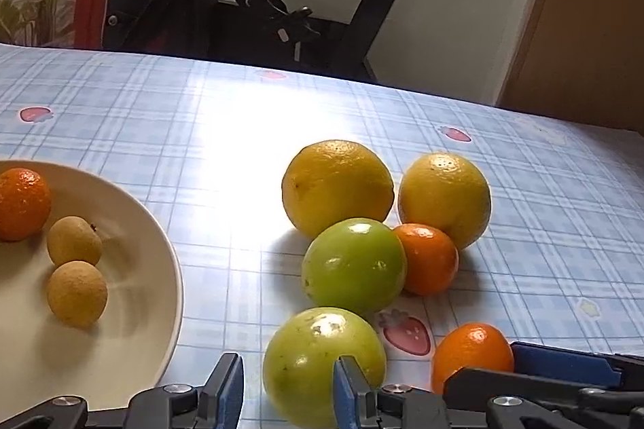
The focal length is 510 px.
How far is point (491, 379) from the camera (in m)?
0.165
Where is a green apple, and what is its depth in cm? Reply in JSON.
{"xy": [354, 265], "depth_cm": 21.9}
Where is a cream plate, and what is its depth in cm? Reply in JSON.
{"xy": [3, 354], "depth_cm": 18.7}
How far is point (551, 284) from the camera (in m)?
0.292
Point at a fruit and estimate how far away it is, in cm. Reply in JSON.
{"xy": [304, 348], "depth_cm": 17.5}
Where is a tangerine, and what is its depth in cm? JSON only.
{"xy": [18, 201], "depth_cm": 22.5}
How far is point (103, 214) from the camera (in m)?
0.244
